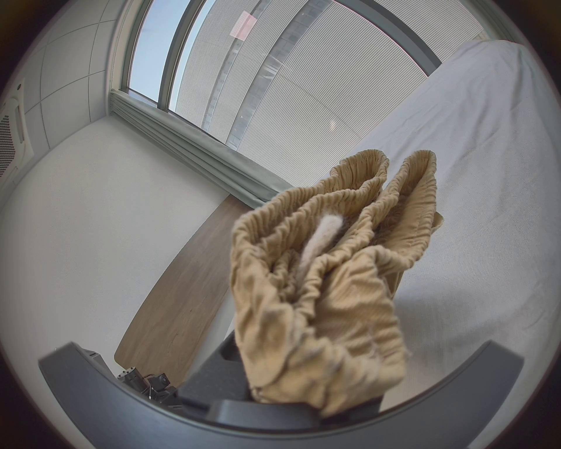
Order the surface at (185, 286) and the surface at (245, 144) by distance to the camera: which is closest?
The surface at (185, 286)
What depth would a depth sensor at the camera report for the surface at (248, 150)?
113.3 centimeters
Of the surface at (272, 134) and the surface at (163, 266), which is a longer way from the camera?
The surface at (272, 134)
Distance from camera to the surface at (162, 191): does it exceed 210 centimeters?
No
